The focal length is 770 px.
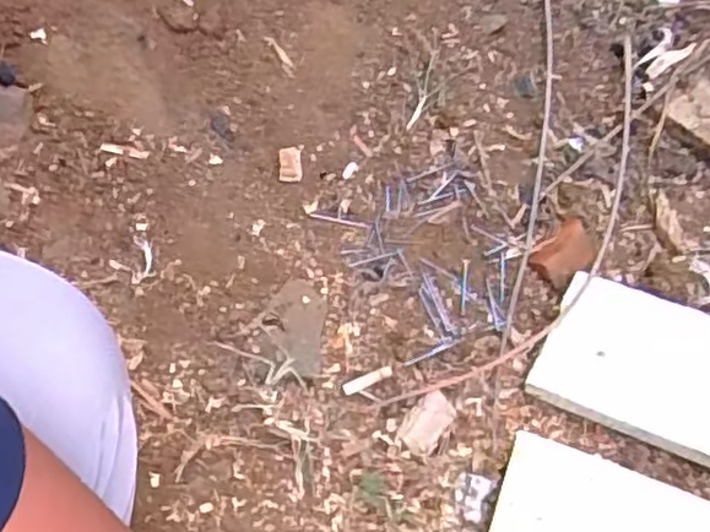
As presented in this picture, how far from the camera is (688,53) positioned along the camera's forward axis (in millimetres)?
640

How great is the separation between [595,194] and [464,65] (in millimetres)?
136

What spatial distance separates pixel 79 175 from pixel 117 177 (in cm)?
2.5

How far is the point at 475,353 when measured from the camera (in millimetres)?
523

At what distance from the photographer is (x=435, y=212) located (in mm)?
557

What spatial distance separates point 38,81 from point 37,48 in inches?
0.93

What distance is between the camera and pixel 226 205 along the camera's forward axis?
52.0cm

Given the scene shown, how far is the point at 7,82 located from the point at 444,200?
31.0 cm

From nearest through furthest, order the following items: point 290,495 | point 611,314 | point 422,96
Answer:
point 290,495, point 611,314, point 422,96

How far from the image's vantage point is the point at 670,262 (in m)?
0.563

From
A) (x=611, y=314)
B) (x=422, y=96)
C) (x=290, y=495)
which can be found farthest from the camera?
(x=422, y=96)

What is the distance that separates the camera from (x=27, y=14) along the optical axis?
492mm

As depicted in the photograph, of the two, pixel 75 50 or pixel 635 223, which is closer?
pixel 75 50

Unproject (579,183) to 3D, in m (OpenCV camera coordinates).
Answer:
(0.162, -0.060, 0.583)

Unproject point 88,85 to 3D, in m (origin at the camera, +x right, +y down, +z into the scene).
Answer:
(-0.181, -0.123, 0.507)

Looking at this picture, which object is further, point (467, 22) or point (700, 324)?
point (467, 22)

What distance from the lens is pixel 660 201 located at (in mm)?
598

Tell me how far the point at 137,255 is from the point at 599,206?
333mm

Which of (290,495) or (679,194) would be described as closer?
(290,495)

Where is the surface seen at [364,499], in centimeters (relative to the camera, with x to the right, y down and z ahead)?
(0.5, 14.1, 46.5)

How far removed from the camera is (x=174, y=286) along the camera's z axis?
489 mm

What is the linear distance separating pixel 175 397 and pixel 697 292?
14.12 inches

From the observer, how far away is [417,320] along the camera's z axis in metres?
0.523
